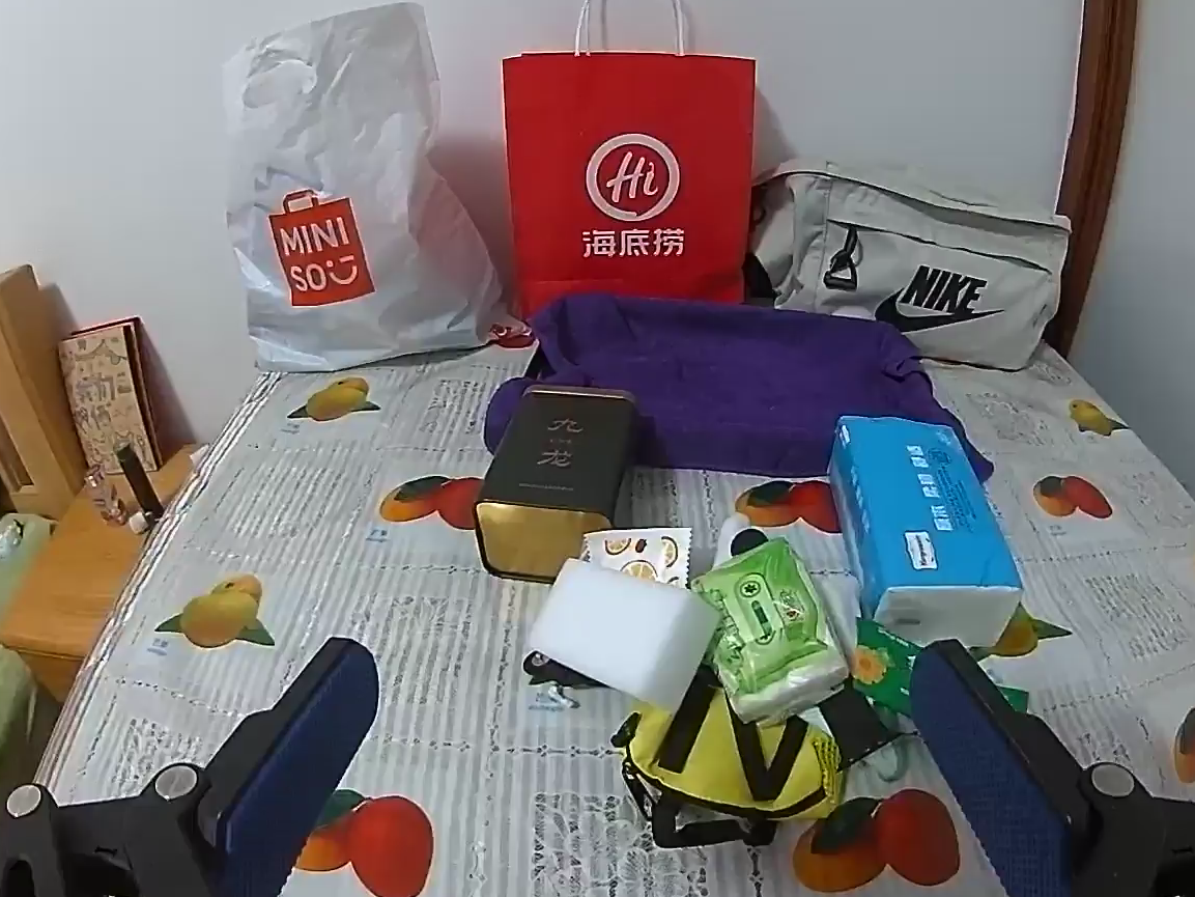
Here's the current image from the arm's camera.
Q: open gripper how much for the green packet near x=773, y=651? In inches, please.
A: 2.3 inches
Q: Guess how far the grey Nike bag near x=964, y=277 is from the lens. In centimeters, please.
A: 56.7 centimeters
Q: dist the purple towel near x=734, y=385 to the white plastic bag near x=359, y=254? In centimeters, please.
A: 34.2 centimeters
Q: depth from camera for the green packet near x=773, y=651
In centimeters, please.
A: 26.5 centimeters
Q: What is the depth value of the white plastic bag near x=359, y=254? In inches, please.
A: 18.6 inches
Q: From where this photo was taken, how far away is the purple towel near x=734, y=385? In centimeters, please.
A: 54.9 centimeters
